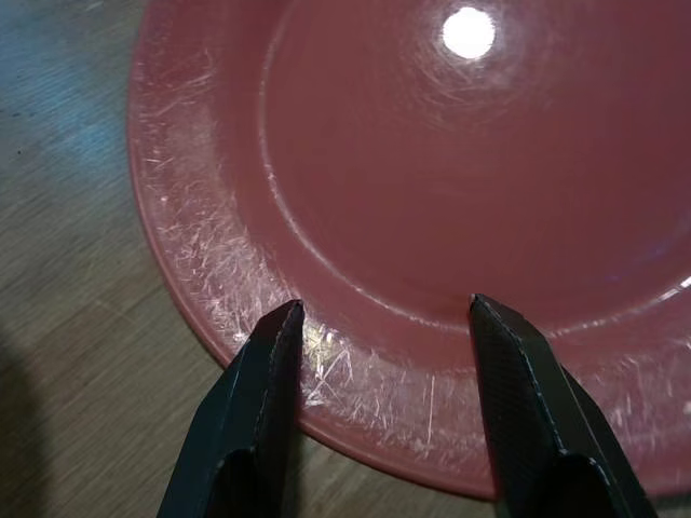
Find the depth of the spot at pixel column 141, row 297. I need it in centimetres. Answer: 13.0 cm
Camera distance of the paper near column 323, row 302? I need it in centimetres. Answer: no paper in view
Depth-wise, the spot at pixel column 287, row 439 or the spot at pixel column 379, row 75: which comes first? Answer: the spot at pixel column 287, row 439
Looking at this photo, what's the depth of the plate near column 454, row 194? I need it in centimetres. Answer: 11.9 cm
